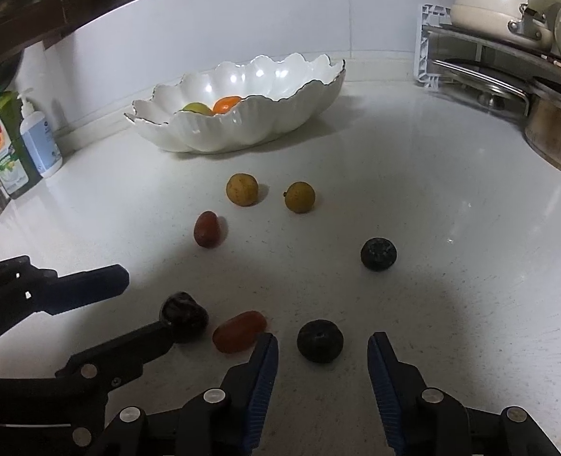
Operator: Depth to point <268, 87>, please.
A) 17.0 inches
B) 34.6 inches
C) 4.1 inches
D) 8.4 inches
Robot: A)
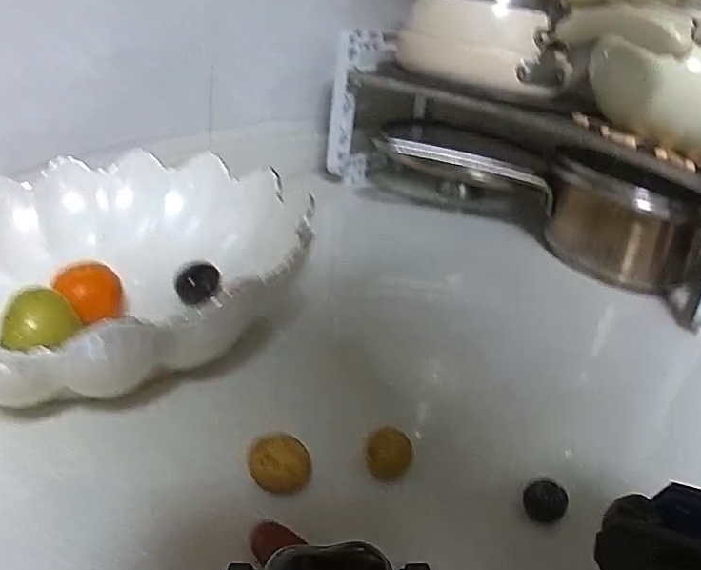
Operator: Depth to point <353, 391>, please.
A) 12.2 inches
B) 18.4 inches
C) 27.7 inches
D) 8.1 inches
Robot: A)
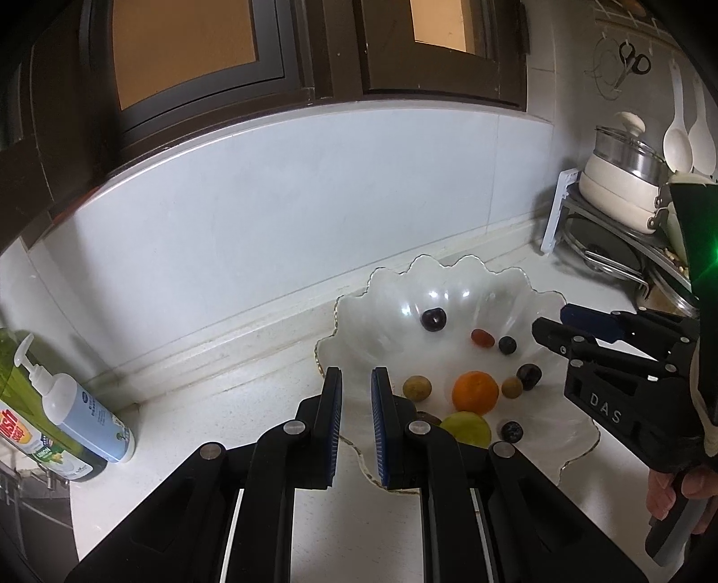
Operator: Depth to point <435, 109>, please.
A) 6.6 inches
B) 9.6 inches
C) 13.9 inches
Robot: B)
